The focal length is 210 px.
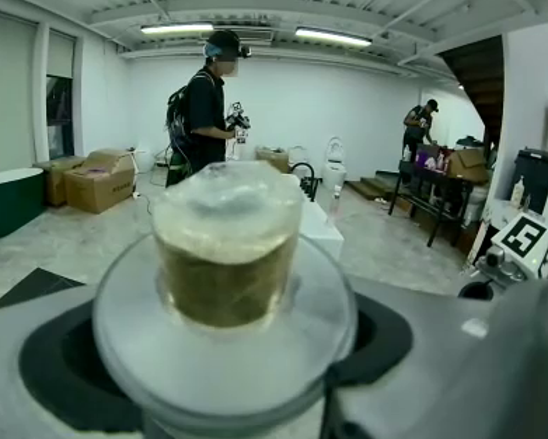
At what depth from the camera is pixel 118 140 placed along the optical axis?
3.354 metres

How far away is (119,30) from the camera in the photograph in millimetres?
2166

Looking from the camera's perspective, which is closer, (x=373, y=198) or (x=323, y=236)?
(x=323, y=236)

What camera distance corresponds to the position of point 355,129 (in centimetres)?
426.4

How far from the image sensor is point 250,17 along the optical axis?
241.5cm

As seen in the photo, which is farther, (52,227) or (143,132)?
(143,132)

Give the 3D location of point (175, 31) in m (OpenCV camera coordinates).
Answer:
(-1.599, -3.399, 2.592)

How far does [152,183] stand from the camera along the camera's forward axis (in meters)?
3.163

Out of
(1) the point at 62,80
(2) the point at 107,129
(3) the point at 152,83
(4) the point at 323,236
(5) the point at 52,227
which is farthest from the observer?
(3) the point at 152,83

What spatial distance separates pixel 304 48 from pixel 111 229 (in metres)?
4.601

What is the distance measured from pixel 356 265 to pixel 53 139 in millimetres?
4523

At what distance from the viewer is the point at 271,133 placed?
4091 mm

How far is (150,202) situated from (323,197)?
2811mm

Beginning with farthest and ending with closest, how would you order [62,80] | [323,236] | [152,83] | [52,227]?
[152,83] → [62,80] → [52,227] → [323,236]

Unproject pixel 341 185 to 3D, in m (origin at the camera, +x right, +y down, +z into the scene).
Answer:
(1.368, -0.644, 4.335)

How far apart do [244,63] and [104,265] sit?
4.130 metres

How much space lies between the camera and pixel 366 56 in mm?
3566

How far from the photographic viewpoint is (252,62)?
11.282 ft

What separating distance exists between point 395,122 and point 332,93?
160.2 cm

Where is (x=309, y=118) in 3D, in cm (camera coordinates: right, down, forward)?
(78.5, -199.5, 405.9)

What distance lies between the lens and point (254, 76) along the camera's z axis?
140.20 inches

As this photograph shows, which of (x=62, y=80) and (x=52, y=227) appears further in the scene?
(x=62, y=80)

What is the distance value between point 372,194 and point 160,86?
477.8 cm
